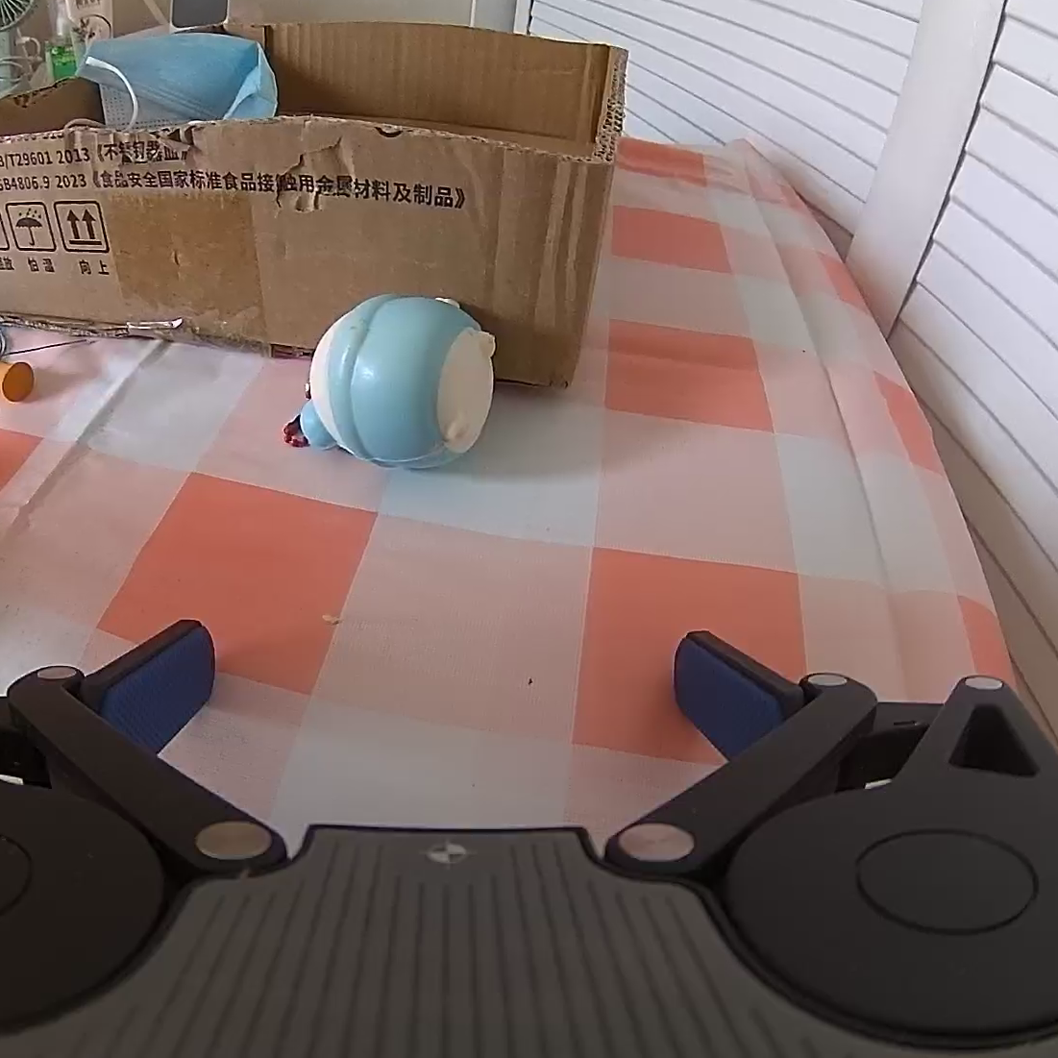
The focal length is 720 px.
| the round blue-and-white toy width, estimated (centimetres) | 4.7 |
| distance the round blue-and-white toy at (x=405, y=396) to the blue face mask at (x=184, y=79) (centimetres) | 25.3 |
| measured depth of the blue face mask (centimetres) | 30.3 |
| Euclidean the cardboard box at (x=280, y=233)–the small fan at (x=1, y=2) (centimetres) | 75.5 |
